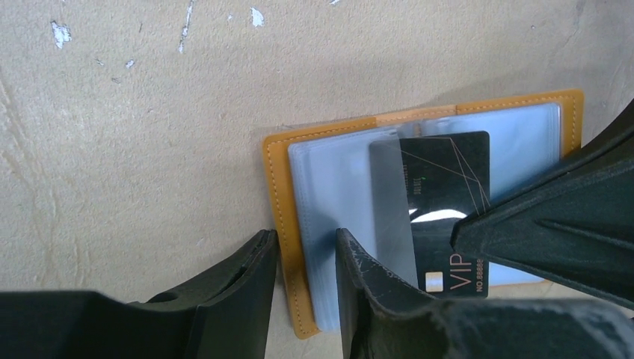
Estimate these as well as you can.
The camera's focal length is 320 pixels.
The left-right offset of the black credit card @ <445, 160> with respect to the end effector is 66 mm to the right.
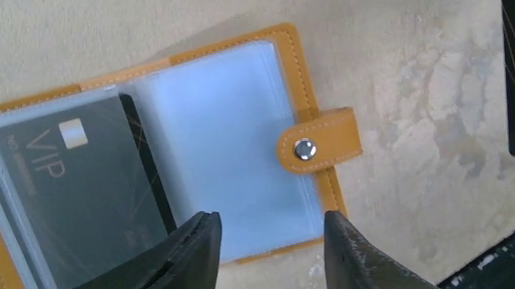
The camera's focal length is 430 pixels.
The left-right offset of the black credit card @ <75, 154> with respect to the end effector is 82 mm to the left.
